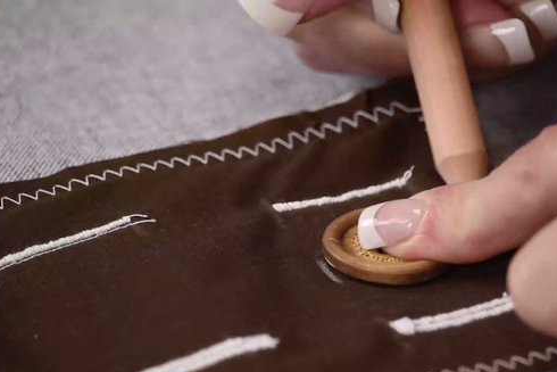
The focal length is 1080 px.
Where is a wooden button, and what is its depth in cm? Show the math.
Location: (372, 259)
Endpoints: (323, 237), (434, 278)
Span in the image = sqrt((434 - 323)**2 + (278 - 237)**2) = 118 px
Physical span ~ 2.0 cm
Depth = focal length * physical span / span in the image = 1080 * 2.0 / 118 = 18.3 cm
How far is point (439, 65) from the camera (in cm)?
20.1
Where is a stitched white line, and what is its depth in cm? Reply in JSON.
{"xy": [63, 242], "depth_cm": 18.7}
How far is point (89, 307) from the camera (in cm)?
17.3
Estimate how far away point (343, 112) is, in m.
0.228
